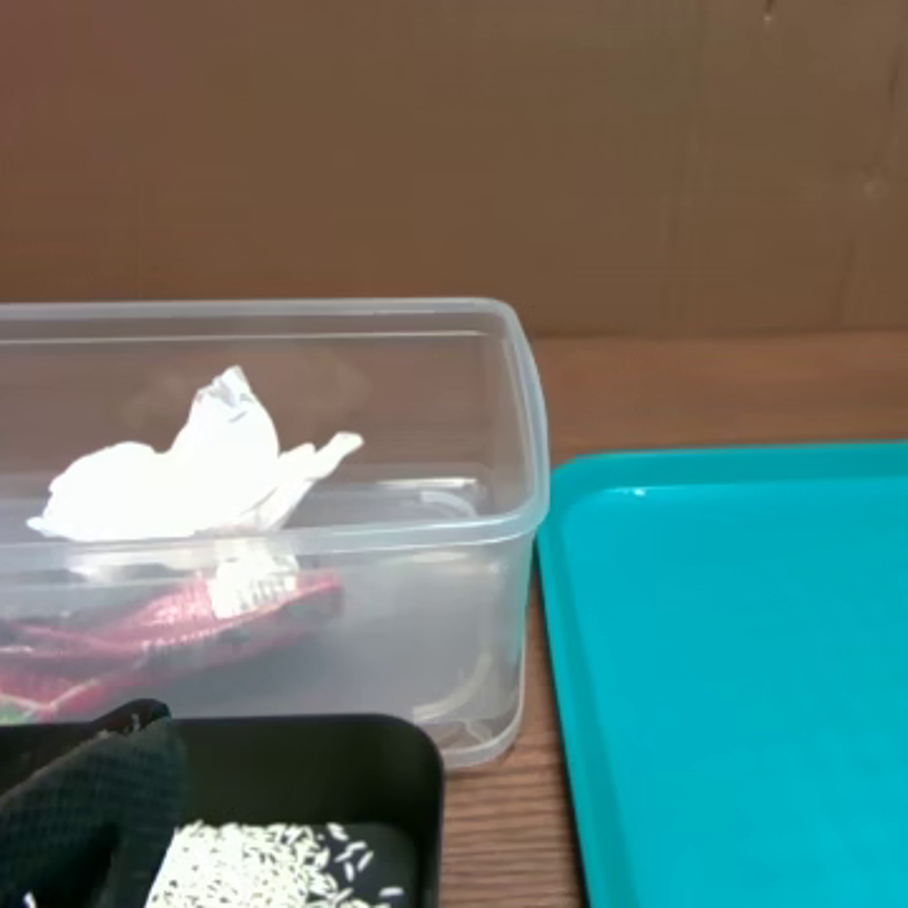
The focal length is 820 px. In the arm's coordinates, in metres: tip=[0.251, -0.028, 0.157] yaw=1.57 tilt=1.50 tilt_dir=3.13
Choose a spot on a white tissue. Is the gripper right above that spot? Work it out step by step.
White tissue: pixel (213, 488)
Going straight down, the gripper lands: below the image
Gap right in the image ≈ -0.146 m
Gap up in the image ≈ 0.224 m
Image right, in the arm's axes = (cos(yaw), sin(yaw)) = (cos(1.57), sin(1.57)) = (0.001, 1.000)
Image up, in the arm's axes = (-sin(yaw), cos(yaw)) = (-1.000, 0.001)
Move = gap right × image right + gap up × image up = -0.146 × (0.001, 1.000) + 0.224 × (-1.000, 0.001) = (-0.224, -0.146) m
New position = tip + move = (0.251, -0.028) + (-0.224, -0.146) = (0.027, -0.174) m
Length of the move = √((-0.224)² + (-0.146)²) = 0.267 m
Lined up (within 0.02 m)? 0.267 ≥ 0.02, so no
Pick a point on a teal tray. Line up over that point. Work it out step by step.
Teal tray: pixel (823, 601)
Going straight down, the gripper lands: below the image
Gap right in the image ≈ 0.122 m
Gap up in the image ≈ 0.224 m
Image right, in the arm's axes = (cos(yaw), sin(yaw)) = (cos(1.57), sin(1.57)) = (0.001, 1.000)
Image up, in the arm's axes = (-sin(yaw), cos(yaw)) = (-1.000, 0.001)
Move = gap right × image right + gap up × image up = 0.122 × (0.001, 1.000) + 0.224 × (-1.000, 0.001) = (-0.224, 0.122) m
New position = tip + move = (0.251, -0.028) + (-0.224, 0.122) = (0.027, 0.094) m
Length of the move = √((-0.224)² + 0.122²) = 0.255 m
Lined up before the move (within 0.02 m)? 0.255 ≥ 0.02, so no
